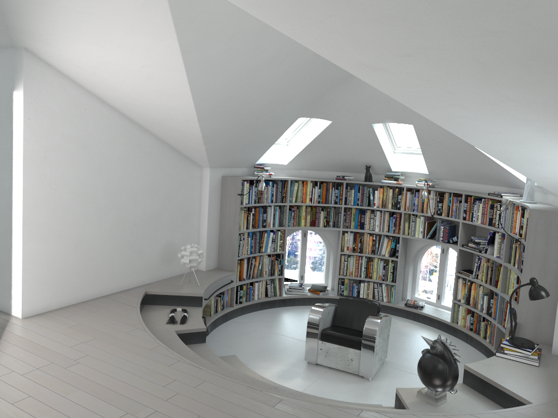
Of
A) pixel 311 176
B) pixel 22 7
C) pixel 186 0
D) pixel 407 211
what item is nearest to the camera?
pixel 186 0

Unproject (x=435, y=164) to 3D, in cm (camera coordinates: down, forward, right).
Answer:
(-44, 704, 227)

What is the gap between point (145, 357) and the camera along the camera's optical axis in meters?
4.06

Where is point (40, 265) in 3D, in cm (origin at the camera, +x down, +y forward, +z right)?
(72, 485, -240)

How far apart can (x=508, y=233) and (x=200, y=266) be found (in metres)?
4.09

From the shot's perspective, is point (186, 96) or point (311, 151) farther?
point (311, 151)

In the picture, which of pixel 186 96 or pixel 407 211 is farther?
pixel 407 211

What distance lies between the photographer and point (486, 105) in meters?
3.32

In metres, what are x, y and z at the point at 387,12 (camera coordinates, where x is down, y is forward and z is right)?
(-1.01, 2.68, 0.60)

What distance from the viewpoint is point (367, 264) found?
772cm

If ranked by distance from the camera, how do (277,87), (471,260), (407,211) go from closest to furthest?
(277,87), (471,260), (407,211)

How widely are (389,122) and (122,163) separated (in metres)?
3.50

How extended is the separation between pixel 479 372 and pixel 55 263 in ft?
13.8

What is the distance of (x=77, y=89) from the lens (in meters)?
5.01

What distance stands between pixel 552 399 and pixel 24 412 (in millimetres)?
3863

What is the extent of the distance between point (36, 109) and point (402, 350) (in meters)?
5.11

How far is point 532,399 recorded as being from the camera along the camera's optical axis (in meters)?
3.76

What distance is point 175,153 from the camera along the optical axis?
632 cm

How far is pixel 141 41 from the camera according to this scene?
3765 millimetres

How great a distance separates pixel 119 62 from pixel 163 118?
3.67 ft

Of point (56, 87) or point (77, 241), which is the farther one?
point (77, 241)

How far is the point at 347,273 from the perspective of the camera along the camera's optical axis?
7.81 m

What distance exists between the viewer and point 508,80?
2.98 m
